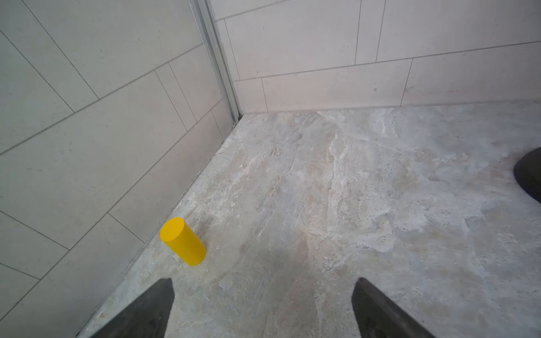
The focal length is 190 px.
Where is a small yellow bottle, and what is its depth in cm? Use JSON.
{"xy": [177, 235], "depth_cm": 20.7}
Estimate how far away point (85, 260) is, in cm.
27.1
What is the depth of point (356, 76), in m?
0.398
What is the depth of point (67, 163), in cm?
25.0
